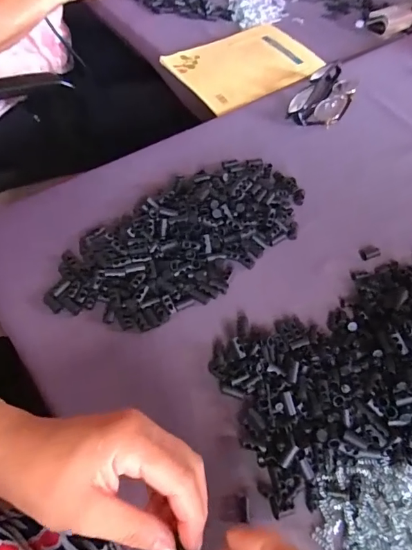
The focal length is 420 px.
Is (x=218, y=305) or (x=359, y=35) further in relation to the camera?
(x=359, y=35)

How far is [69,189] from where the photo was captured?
0.440m

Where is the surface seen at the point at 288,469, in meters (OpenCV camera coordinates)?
(0.061, 0.143, 0.311)

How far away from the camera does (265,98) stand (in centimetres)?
56.7

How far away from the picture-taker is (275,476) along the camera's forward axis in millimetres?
309

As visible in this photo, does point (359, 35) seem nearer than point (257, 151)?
No

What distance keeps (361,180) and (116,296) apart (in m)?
0.317

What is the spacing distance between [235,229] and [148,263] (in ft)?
0.307

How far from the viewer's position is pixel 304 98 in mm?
550

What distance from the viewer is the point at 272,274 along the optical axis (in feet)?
1.354

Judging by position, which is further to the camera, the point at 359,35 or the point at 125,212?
the point at 359,35

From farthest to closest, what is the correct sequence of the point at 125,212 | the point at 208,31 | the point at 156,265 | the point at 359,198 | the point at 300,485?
the point at 208,31
the point at 359,198
the point at 125,212
the point at 156,265
the point at 300,485

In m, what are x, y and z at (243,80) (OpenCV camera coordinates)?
(0.052, -0.274, 0.591)

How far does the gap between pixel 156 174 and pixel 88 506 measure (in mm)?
333

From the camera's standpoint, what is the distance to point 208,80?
586 millimetres

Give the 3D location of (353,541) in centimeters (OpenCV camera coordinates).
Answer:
(10.2, 18.5, 29.1)

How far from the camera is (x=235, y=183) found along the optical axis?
443 mm

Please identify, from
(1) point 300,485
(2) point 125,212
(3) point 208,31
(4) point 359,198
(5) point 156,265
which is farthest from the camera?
(3) point 208,31

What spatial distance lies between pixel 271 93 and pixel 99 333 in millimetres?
412

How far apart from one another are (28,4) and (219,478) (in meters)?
0.623

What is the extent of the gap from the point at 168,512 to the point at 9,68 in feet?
2.188

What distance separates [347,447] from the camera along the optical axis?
31.7 centimetres

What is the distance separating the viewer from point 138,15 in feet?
2.279
